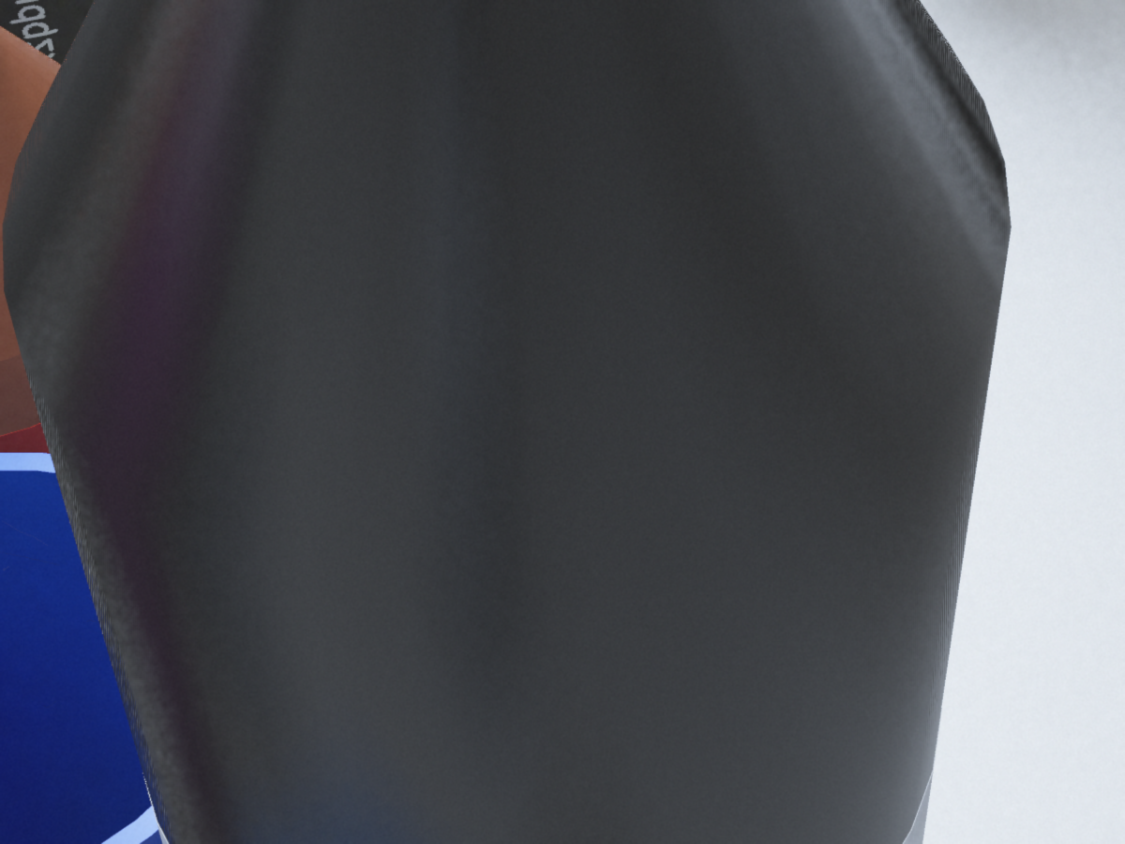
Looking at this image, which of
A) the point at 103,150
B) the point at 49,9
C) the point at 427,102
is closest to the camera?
the point at 427,102

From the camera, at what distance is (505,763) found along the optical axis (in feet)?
0.76

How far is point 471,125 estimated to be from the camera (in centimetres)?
19.6

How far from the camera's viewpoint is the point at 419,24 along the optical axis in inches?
7.62

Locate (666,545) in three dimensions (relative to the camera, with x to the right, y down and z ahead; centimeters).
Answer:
(0.8, 1.0, 21.2)

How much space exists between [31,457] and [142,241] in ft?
0.55

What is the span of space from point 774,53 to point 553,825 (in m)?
0.07

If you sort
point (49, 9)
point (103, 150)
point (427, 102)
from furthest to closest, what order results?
point (49, 9) > point (103, 150) > point (427, 102)

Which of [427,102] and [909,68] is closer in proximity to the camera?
[427,102]

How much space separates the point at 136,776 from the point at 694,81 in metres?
0.25

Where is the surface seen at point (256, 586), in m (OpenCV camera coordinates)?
(-0.024, 0.013, 0.217)

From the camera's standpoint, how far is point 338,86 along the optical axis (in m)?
0.20

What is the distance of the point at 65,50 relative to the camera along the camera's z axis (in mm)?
477

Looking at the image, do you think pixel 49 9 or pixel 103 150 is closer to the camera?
pixel 103 150

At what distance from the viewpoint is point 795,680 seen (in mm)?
233

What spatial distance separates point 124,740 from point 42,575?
3.8 centimetres

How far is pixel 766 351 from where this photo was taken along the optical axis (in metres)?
0.21

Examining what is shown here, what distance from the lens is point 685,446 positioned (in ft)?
0.69

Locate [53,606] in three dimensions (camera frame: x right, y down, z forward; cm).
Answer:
(-7.3, 2.7, 39.4)

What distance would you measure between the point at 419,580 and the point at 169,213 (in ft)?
0.11

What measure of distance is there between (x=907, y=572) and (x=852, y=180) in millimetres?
41

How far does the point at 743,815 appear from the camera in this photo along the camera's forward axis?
247 millimetres
